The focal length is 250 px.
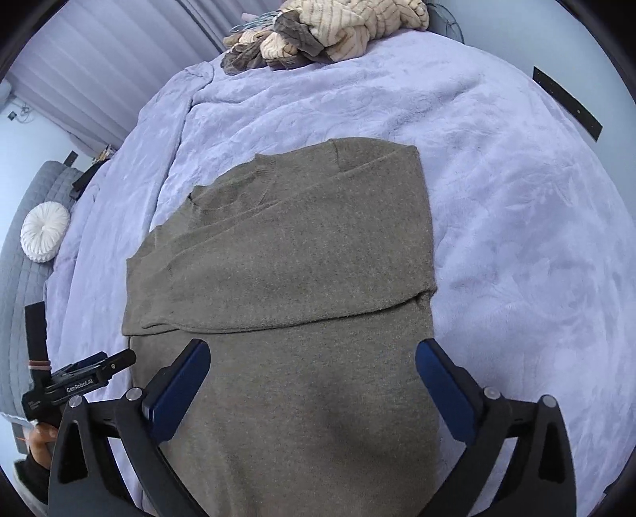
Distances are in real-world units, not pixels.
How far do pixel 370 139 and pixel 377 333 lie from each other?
7.90 inches

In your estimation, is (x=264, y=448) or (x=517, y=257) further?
(x=264, y=448)

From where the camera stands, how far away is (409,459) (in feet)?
0.43

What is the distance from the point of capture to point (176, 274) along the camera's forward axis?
0.30 metres

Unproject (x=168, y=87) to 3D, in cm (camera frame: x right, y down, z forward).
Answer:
(-75.1, -95.0, 83.1)

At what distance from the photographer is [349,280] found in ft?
0.69

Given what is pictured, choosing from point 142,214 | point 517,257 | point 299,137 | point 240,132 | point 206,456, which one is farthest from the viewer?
point 142,214

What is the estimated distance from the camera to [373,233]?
21.4cm

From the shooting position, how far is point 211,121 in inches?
15.85

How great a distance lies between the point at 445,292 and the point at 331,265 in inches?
4.07

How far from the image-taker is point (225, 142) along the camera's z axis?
1.120 feet

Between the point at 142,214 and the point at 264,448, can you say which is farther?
the point at 142,214

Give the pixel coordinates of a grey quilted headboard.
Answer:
(24, 278)

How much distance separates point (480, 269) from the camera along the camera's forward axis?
6.26 inches

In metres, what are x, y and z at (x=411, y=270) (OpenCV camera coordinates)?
(0.080, 0.000, 0.187)

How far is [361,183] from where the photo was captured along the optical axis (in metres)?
0.23

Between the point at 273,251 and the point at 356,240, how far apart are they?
88mm

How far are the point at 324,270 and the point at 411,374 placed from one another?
0.12 meters

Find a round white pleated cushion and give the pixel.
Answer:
(44, 232)
